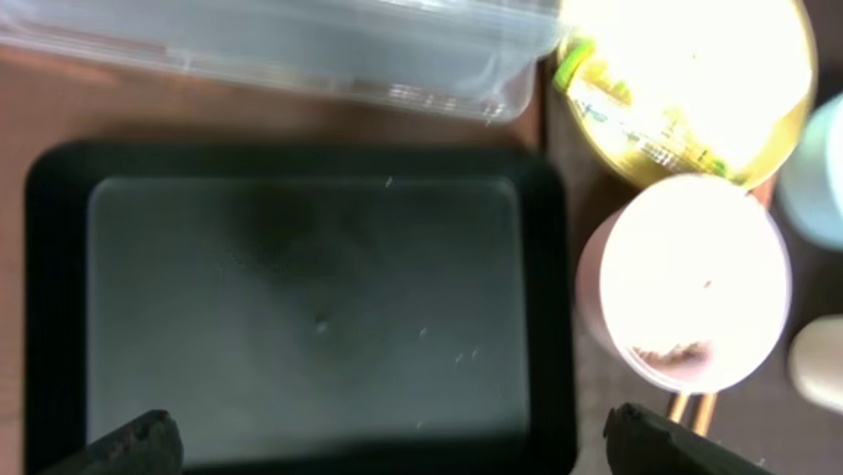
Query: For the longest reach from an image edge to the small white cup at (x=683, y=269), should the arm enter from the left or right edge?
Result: left
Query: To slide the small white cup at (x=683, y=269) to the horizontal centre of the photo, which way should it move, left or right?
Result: left
